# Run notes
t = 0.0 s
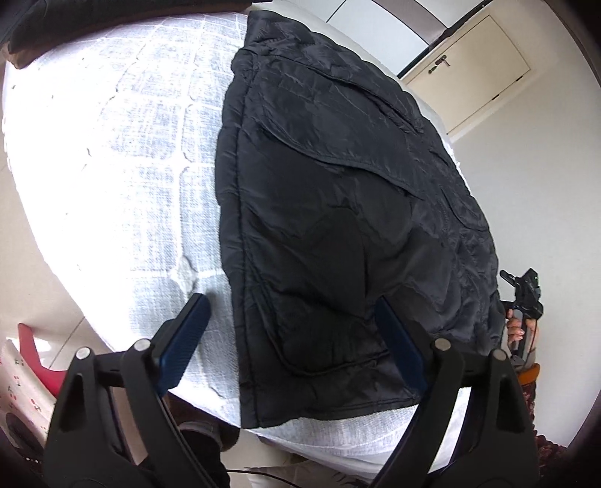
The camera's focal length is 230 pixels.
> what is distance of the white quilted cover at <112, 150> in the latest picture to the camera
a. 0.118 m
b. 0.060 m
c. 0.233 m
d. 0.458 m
a.
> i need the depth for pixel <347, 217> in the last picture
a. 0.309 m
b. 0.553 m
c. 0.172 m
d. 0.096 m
c.
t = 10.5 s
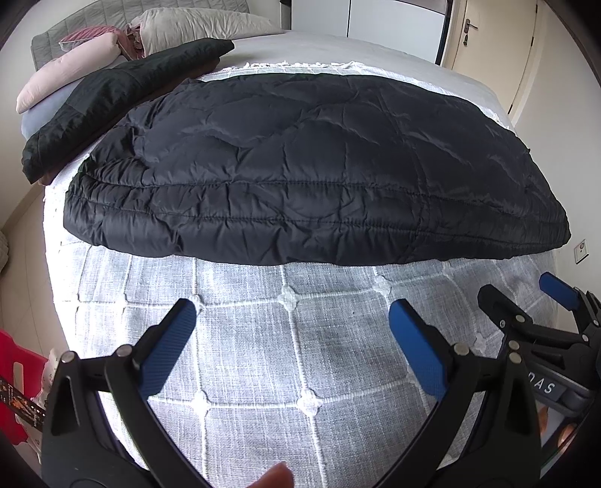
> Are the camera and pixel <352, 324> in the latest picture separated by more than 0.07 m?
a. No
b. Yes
b.
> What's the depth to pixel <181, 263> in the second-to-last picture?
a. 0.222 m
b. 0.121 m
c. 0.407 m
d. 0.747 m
b.
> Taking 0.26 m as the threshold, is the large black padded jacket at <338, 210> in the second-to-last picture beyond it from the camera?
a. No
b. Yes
a.
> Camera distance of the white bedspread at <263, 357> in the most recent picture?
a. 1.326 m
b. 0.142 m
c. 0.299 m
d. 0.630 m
b.
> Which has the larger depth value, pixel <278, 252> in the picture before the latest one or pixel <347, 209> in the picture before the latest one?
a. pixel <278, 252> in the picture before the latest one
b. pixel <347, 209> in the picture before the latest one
b.
